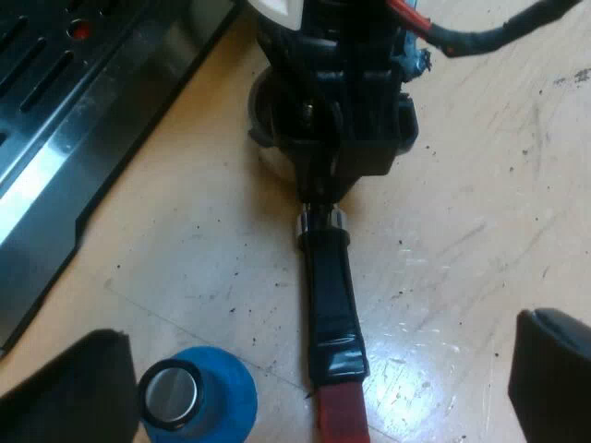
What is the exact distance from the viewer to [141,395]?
19.5cm

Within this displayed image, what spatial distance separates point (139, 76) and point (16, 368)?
15.0cm

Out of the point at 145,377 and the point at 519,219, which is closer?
the point at 145,377

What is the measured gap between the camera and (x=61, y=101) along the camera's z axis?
9.98 inches

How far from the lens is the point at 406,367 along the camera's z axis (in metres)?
0.265

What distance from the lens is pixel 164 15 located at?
10.77 inches

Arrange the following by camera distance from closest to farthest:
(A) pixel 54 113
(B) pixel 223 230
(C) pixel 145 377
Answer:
1. (C) pixel 145 377
2. (A) pixel 54 113
3. (B) pixel 223 230

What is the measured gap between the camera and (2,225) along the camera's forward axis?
23.4 cm

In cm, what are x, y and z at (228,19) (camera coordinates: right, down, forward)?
(-4.2, -12.2, 31.9)

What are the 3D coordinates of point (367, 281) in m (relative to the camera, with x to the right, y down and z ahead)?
(0.032, 0.023, 0.280)

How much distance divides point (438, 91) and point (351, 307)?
0.471ft

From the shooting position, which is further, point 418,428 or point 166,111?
point 166,111

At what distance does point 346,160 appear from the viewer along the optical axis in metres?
0.199

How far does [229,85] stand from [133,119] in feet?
0.221

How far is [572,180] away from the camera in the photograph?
0.981 ft

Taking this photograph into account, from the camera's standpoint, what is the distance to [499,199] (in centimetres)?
29.5

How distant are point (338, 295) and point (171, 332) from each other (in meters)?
0.084
